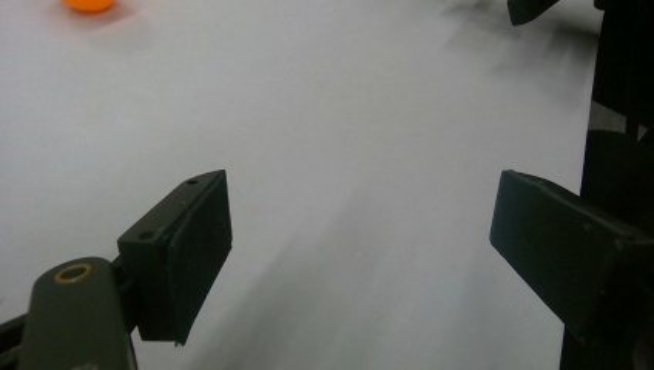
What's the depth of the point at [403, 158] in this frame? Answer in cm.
18.5 centimeters.
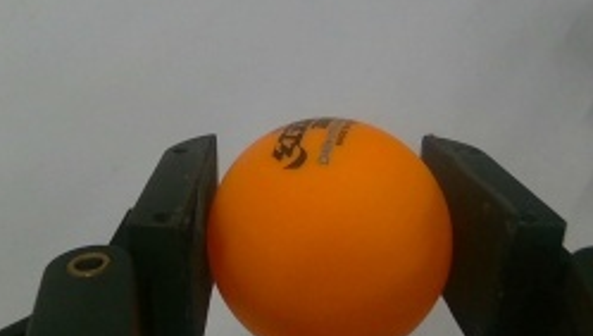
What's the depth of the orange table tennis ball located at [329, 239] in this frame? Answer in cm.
7.8 centimeters.
